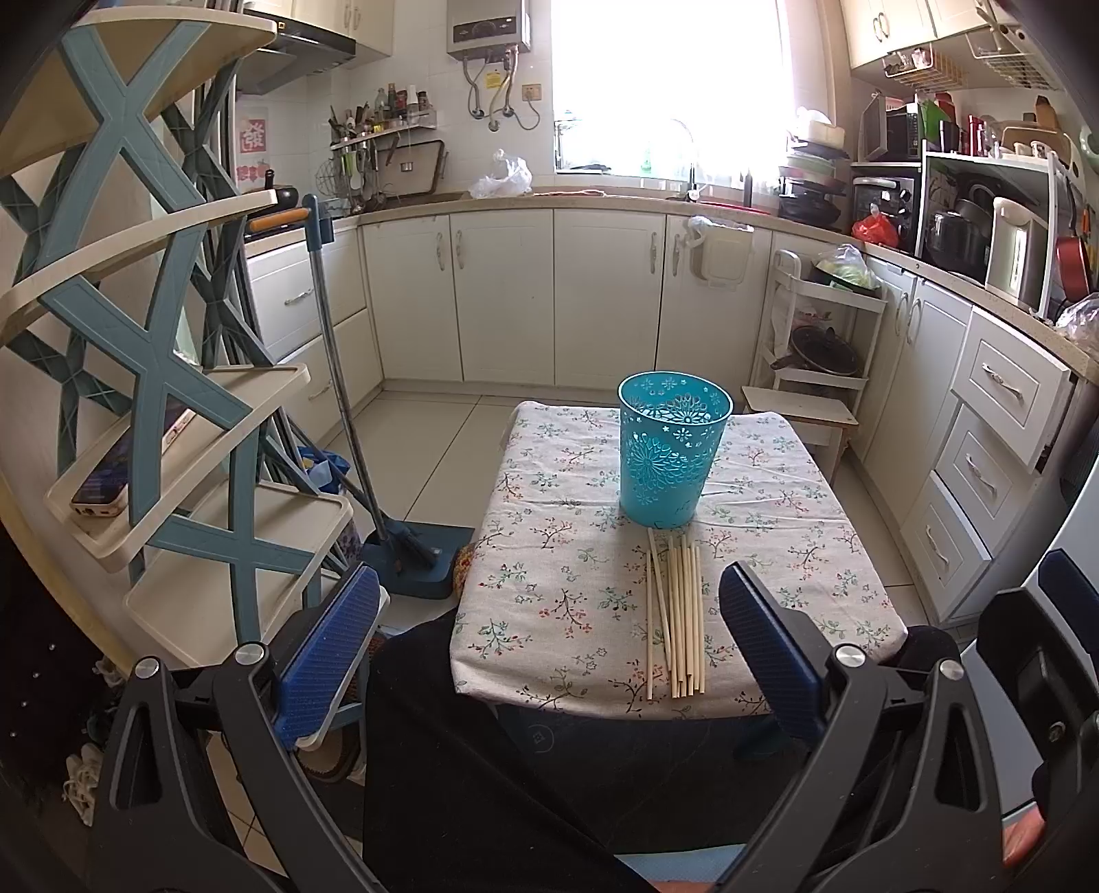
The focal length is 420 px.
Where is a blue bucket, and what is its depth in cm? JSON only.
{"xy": [673, 469], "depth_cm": 44.3}
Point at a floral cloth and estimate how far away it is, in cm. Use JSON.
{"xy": [551, 630], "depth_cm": 38.1}
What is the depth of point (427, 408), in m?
1.636
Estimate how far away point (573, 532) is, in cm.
49.8
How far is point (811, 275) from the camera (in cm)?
105.7
